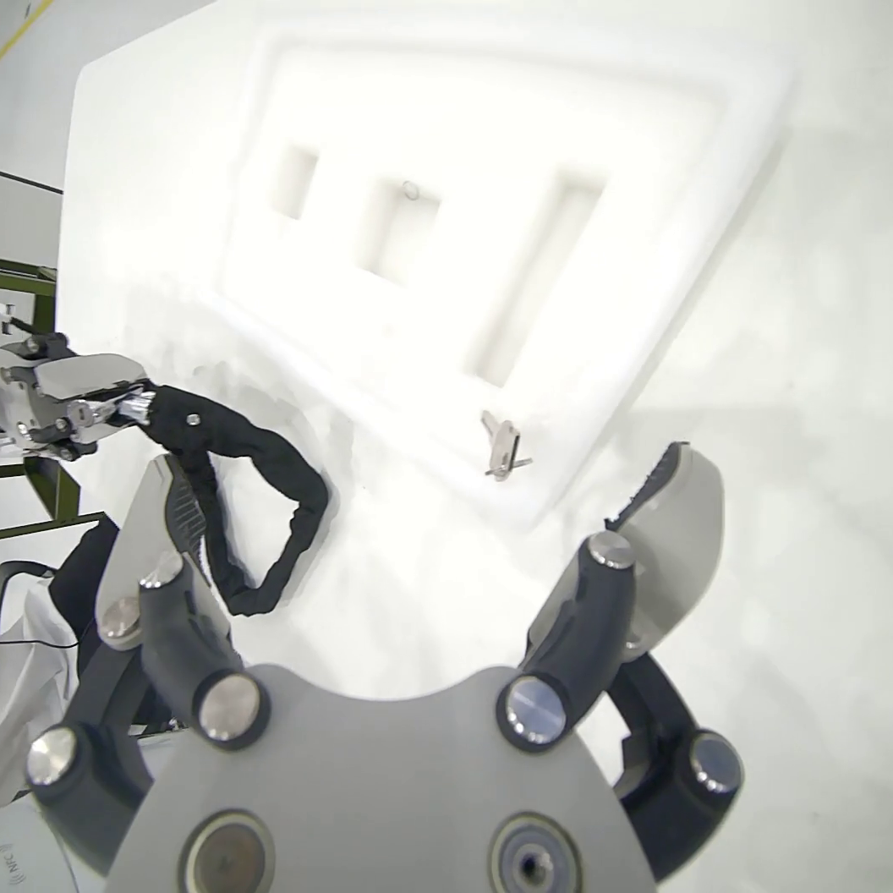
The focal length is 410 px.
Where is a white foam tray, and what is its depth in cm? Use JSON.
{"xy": [473, 215], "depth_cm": 19.2}
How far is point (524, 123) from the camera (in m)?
0.172
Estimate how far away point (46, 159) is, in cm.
250.3
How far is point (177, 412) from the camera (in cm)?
26.0
